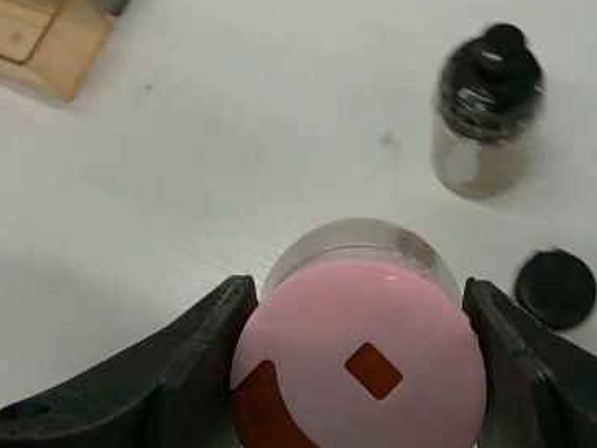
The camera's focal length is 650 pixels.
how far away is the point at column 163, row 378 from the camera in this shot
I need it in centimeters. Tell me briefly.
Around 8.9cm.

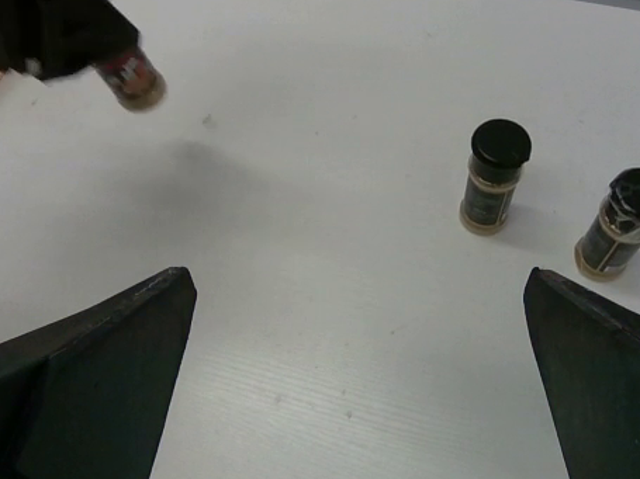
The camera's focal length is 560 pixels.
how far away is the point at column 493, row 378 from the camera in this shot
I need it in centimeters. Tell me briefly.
Around 39.9cm.

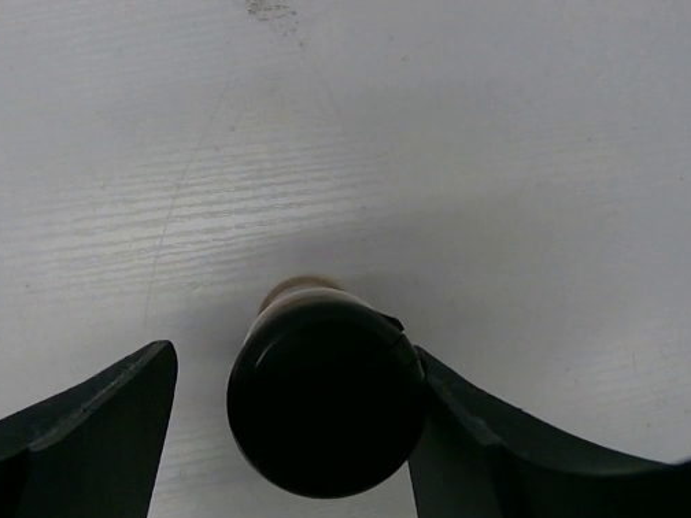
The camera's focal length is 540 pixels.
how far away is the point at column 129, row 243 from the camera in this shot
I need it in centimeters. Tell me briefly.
Around 19.8cm.

